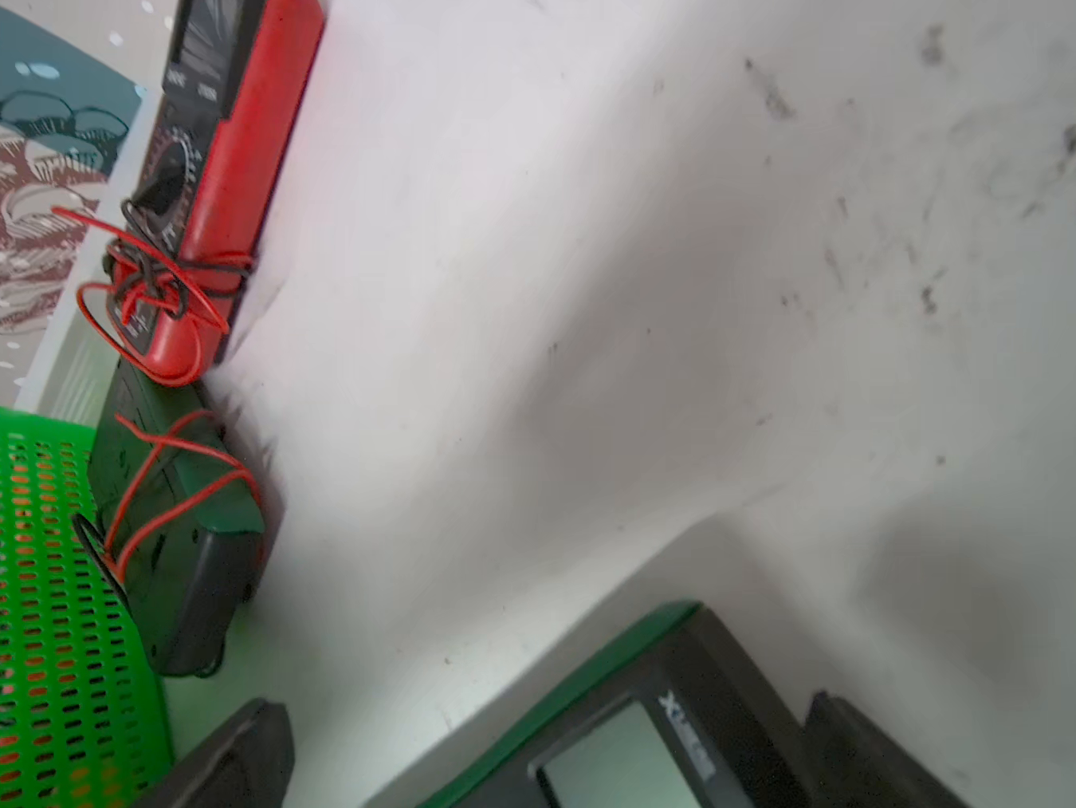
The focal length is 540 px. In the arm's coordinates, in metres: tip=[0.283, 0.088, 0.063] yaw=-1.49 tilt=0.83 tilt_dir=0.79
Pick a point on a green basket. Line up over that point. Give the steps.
Green basket: at (4, 707)
Going straight down, the gripper lands at: (623, 678)
Offset right in the image: about -0.282 m
Offset up in the image: about -0.051 m
Image right, in the arm's axes = (cos(yaw), sin(yaw)) = (cos(-1.49), sin(-1.49)) = (0.081, -0.997)
Image up, in the arm's axes = (-sin(yaw), cos(yaw)) = (0.997, 0.081)
Move = offset right * image right + offset up * image up = -0.282 * (0.081, -0.997) + (-0.051) * (0.997, 0.081) = (-0.074, 0.277) m
Goal = tip + move = (0.283, 0.088) + (-0.074, 0.277) = (0.209, 0.365) m
Length of the move = sqrt((-0.074)^2 + 0.277^2) = 0.287 m
Lined up to begin with (within 0.02 m)? 0.287 >= 0.02, so no
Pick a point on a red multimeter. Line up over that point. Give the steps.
Red multimeter: at (248, 26)
Going straight down, the gripper lands at: (623, 678)
Offset right in the image: about -0.172 m
Offset up in the image: about 0.228 m
Image right, in the arm's axes = (cos(yaw), sin(yaw)) = (cos(-1.49), sin(-1.49)) = (0.081, -0.997)
Image up, in the arm's axes = (-sin(yaw), cos(yaw)) = (0.997, 0.081)
Move = offset right * image right + offset up * image up = -0.172 * (0.081, -0.997) + 0.228 * (0.997, 0.081) = (0.213, 0.190) m
Goal = tip + move = (0.283, 0.088) + (0.213, 0.190) = (0.496, 0.278) m
Length of the move = sqrt(0.213^2 + 0.190^2) = 0.285 m
Lined up to begin with (within 0.02 m)? 0.285 >= 0.02, so no
